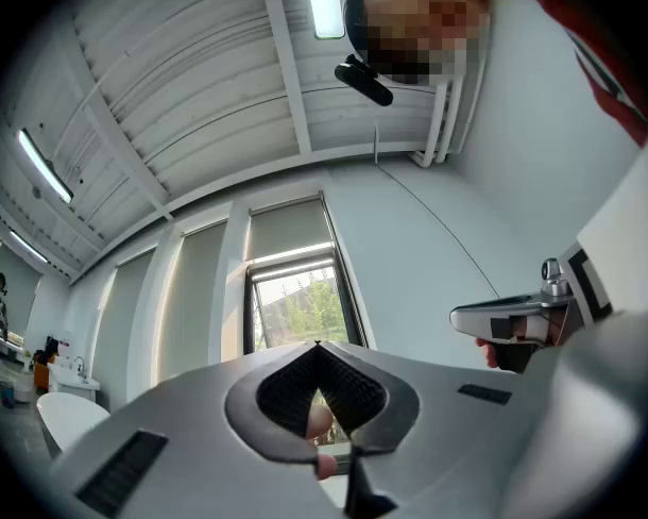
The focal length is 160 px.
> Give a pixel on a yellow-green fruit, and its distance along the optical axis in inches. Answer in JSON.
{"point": null, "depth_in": null}
> Find a pale screen. Give the pixel, then the depth in inches. Answer in JSON.
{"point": [289, 225], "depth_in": 53.8}
> I want to know how far pixel (190, 144) is from the camera. (in inches) Answer in JSON.
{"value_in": 41.2}
